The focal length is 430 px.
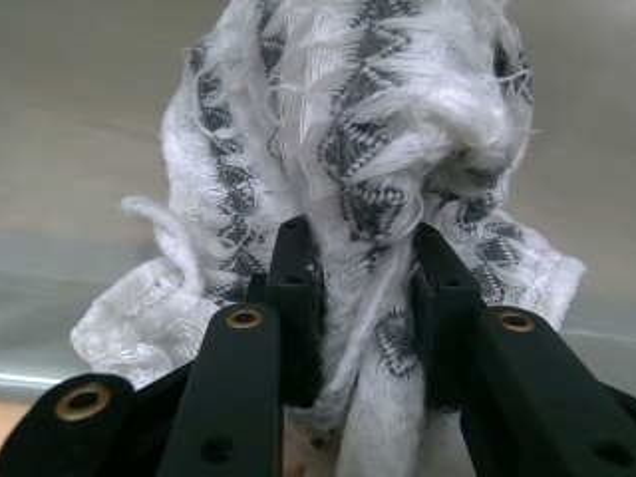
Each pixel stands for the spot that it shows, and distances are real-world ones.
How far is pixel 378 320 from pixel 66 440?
0.168 feet

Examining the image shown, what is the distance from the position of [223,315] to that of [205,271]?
30 millimetres

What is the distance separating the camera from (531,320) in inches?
2.77

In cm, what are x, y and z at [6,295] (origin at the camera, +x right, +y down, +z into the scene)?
(-11.1, 2.0, 15.4)

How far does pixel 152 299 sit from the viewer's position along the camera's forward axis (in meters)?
0.094

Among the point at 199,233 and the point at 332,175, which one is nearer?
the point at 332,175

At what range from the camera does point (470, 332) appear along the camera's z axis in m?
0.074

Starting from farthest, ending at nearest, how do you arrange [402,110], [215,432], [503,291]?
[503,291] → [402,110] → [215,432]

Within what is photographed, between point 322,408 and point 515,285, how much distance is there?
0.170 feet

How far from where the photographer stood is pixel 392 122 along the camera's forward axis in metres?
0.072

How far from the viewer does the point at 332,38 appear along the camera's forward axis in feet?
0.258

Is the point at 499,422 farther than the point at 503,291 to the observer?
No

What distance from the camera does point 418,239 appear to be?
0.088m

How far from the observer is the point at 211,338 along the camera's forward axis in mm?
64

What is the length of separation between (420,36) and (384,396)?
0.064m

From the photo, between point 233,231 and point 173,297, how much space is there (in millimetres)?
19

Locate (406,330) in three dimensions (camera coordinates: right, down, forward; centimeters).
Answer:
(1.6, 1.7, 8.0)

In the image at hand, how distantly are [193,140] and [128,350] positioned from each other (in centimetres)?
5.8

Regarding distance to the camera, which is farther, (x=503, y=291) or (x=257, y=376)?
(x=503, y=291)

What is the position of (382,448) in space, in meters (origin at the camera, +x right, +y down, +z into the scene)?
(0.011, 0.037, 0.075)

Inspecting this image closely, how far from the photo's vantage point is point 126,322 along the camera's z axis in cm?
9.1

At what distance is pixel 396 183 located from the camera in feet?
0.239

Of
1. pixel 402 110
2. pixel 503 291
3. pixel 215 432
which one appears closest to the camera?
pixel 215 432
